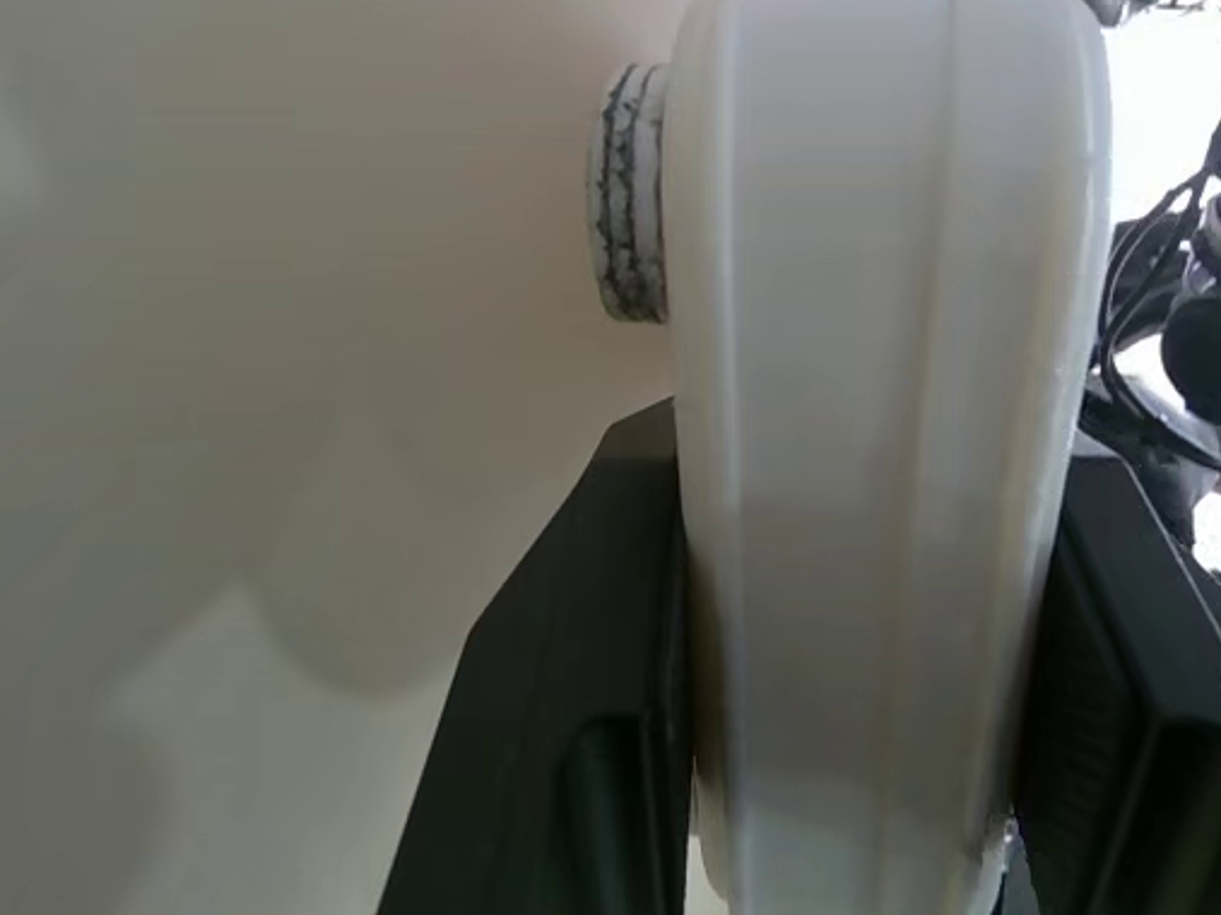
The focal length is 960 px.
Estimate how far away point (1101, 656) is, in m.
0.06
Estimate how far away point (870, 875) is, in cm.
7.3
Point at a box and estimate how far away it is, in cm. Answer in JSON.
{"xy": [887, 379], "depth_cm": 5.8}
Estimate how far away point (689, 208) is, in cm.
5.8
